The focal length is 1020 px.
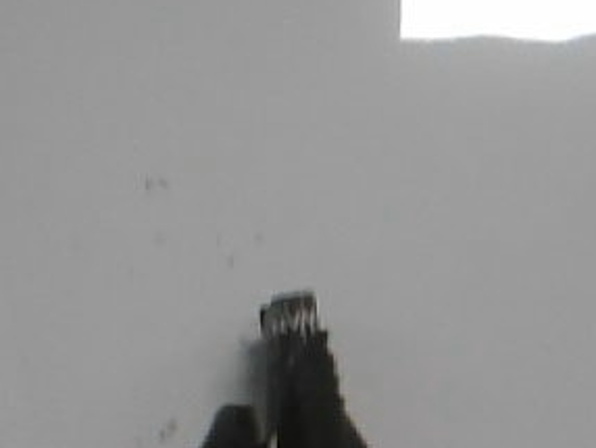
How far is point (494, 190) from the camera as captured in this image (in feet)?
1.291

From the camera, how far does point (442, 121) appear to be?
1.321 ft

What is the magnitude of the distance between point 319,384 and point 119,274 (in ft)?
0.890

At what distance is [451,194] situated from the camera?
39.3cm

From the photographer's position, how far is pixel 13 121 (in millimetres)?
402

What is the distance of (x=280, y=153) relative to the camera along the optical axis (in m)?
0.398

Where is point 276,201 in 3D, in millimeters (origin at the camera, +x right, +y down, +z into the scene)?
(-8, -9, 391)

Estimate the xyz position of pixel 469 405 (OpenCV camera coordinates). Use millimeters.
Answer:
(62, 65, 367)

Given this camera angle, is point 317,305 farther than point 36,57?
No

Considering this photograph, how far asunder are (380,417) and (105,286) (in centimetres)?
11.2

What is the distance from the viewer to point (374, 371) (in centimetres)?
37.0

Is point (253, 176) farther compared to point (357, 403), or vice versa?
point (253, 176)

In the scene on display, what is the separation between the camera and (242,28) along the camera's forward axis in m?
0.416

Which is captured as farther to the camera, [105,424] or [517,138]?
[517,138]

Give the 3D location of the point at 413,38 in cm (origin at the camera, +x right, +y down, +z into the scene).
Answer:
(4.7, -7.5, 41.4)

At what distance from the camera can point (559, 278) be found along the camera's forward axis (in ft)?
1.254

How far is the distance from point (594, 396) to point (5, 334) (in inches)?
8.46

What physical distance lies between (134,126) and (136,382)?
0.333ft

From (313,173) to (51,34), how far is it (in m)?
0.122

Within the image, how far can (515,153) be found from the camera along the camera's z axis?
398 mm

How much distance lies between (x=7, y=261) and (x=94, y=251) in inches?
1.29
